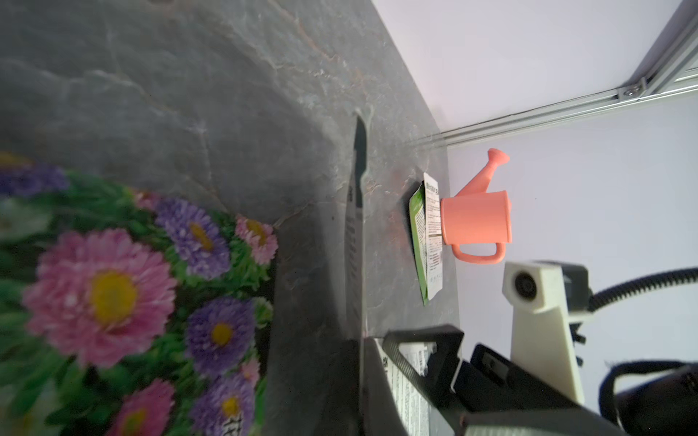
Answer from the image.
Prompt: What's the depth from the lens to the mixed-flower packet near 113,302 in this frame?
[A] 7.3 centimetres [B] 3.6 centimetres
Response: [A]

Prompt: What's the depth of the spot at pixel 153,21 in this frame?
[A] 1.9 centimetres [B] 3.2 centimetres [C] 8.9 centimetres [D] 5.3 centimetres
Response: [C]

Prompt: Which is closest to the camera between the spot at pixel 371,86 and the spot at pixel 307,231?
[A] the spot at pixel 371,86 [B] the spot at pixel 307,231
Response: [B]

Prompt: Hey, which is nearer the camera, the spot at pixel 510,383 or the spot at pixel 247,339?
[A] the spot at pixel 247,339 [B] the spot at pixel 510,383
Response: [A]

